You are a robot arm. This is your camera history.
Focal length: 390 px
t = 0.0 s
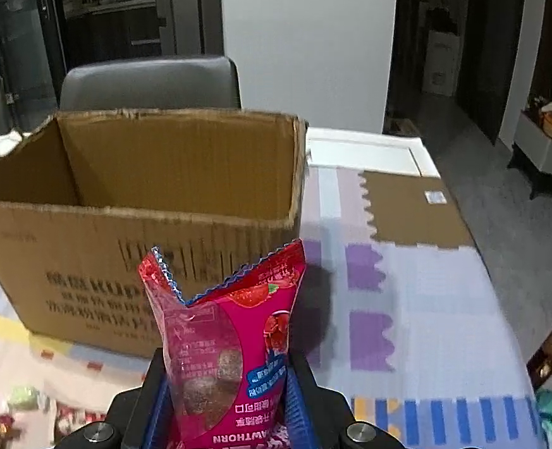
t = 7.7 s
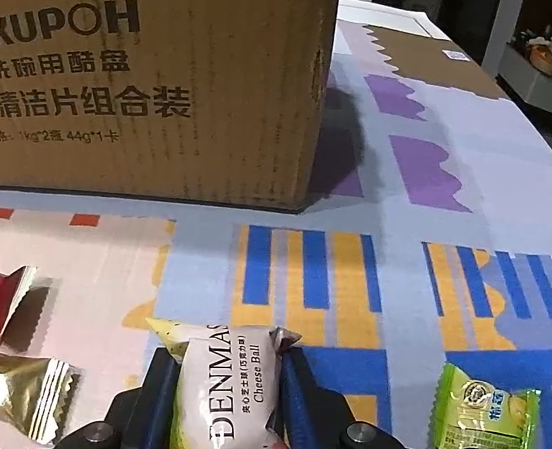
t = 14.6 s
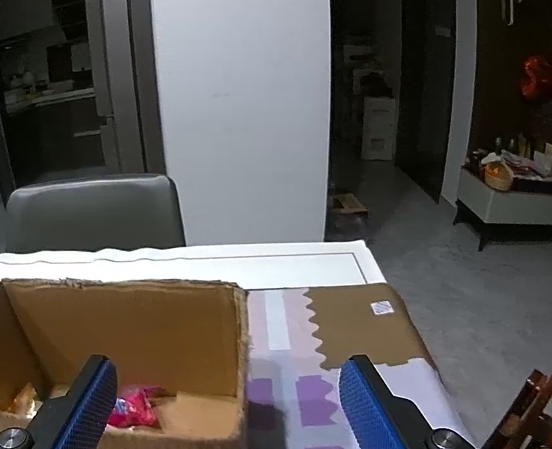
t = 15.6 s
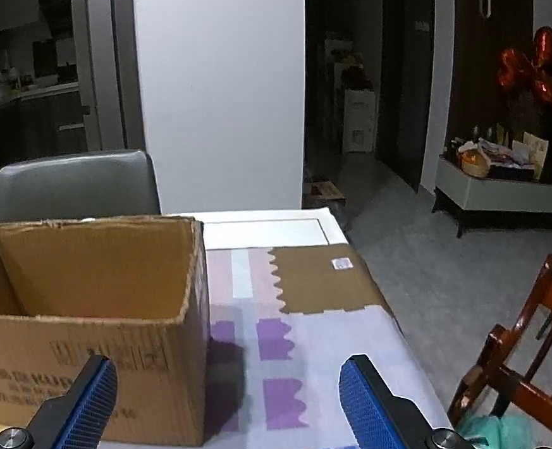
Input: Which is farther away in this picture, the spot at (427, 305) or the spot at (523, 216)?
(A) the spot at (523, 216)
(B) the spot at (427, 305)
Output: (A)
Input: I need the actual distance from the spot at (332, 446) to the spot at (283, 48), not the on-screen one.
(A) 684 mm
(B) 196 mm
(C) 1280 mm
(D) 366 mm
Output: (C)
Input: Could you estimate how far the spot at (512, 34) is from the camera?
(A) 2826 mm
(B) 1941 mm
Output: (B)
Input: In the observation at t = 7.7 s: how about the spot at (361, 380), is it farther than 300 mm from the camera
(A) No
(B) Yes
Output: (A)
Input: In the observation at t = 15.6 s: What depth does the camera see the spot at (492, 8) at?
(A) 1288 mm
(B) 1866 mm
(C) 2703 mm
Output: (B)
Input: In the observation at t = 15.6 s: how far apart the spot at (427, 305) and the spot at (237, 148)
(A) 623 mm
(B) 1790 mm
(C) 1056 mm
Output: (C)
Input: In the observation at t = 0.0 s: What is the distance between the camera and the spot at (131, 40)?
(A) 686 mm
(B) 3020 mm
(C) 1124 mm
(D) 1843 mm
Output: (B)
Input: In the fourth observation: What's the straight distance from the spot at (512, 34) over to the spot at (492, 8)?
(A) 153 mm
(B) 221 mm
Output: (B)
